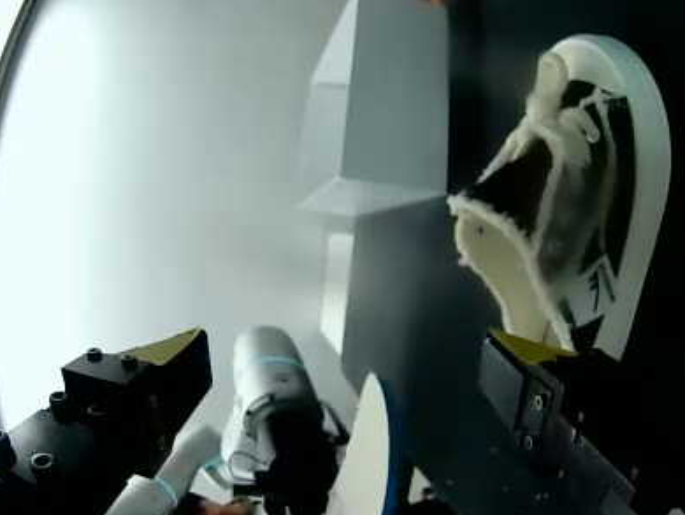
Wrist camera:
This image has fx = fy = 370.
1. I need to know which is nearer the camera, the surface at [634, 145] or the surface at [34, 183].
Comparing how far the surface at [634, 145] and the surface at [34, 183] are from the camera, the nearer is the surface at [634, 145].
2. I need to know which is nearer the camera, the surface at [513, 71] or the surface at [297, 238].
Comparing how far the surface at [513, 71] and the surface at [297, 238] are from the camera, the nearer is the surface at [513, 71].
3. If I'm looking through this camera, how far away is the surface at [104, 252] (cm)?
In this image, the depth of the surface at [104, 252] is roughly 145 cm.
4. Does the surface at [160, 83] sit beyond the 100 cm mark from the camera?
yes
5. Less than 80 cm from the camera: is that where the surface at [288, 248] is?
no
